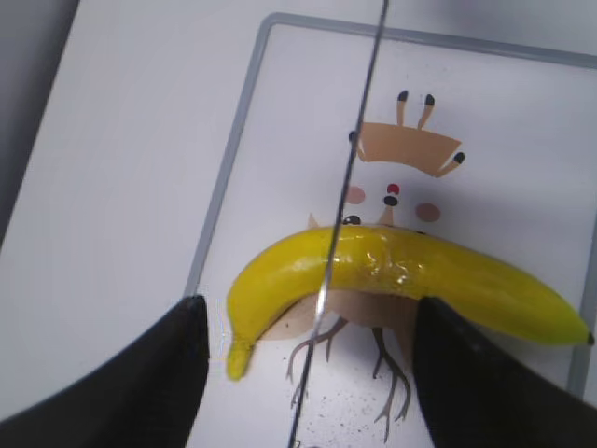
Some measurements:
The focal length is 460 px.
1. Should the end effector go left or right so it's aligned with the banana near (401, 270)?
Right, no doubt.
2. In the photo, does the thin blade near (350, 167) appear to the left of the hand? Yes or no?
no
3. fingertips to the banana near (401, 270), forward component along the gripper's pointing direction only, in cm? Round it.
Around 11 cm forward.
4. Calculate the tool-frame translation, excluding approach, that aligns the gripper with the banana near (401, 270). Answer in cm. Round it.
It's 5 cm right and 4 cm down in the gripper's frame.
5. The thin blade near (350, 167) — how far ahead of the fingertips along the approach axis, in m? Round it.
0.17 m in the pointing direction.
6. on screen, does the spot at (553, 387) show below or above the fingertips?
The spot at (553, 387) appears below the fingertips in the shot.
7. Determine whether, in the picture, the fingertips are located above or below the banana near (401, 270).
In the picture, the fingertips are below the banana near (401, 270).
